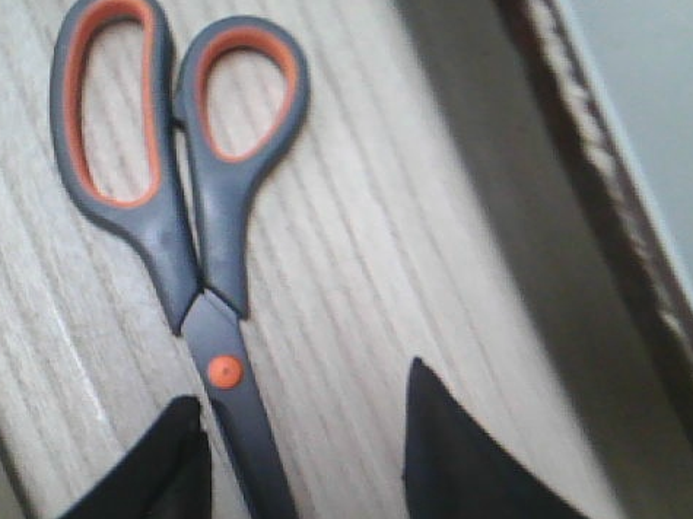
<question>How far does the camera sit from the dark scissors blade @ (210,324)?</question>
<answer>21.1 cm</answer>
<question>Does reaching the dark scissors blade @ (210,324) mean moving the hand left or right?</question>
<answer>Left</answer>
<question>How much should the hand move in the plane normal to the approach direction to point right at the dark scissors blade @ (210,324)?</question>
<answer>Left 3.0 cm / down 2.4 cm</answer>
